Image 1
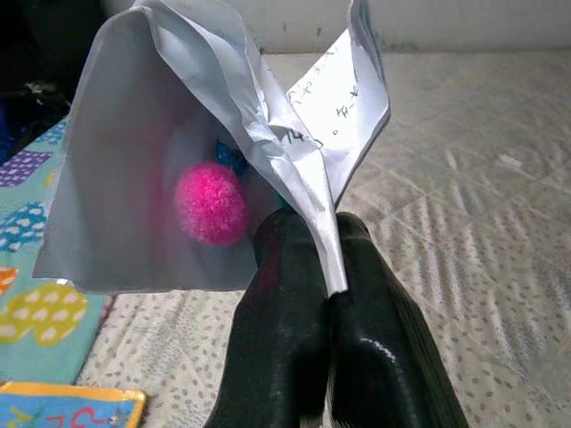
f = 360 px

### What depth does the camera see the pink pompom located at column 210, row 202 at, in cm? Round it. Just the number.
10

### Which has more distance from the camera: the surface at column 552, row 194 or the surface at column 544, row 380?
surface at column 552, row 194

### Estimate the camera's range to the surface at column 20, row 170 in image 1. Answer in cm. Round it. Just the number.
80

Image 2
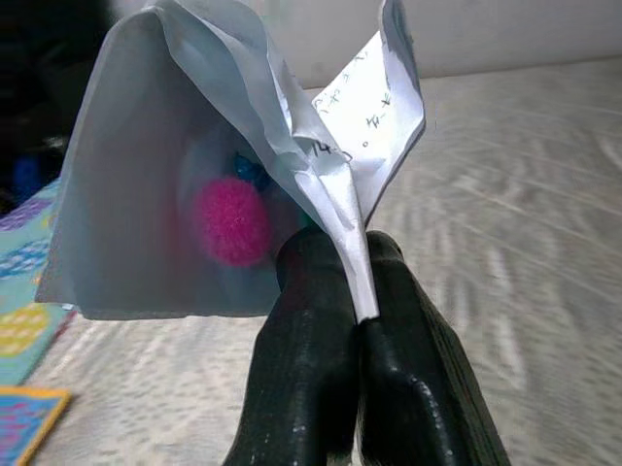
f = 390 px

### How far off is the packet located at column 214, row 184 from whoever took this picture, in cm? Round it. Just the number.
10

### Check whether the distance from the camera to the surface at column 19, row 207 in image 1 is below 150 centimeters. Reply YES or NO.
YES

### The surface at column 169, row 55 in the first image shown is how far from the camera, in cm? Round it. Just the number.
9

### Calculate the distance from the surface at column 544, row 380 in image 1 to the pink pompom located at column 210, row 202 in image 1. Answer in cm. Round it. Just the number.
46

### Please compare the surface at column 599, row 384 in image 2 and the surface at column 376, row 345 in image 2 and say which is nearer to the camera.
surface at column 376, row 345 in image 2

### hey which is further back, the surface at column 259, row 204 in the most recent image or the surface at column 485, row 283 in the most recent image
surface at column 485, row 283 in the most recent image

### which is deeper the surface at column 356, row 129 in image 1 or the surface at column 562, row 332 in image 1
surface at column 562, row 332 in image 1

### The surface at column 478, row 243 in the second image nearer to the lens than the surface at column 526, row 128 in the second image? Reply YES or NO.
YES

